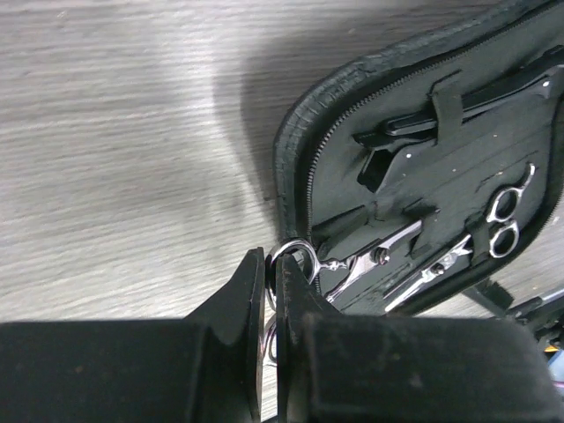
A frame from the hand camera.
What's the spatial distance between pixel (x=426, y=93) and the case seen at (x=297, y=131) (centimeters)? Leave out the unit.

6.5

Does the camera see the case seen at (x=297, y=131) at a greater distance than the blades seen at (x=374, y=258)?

no

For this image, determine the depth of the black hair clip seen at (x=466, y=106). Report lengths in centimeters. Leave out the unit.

19.1

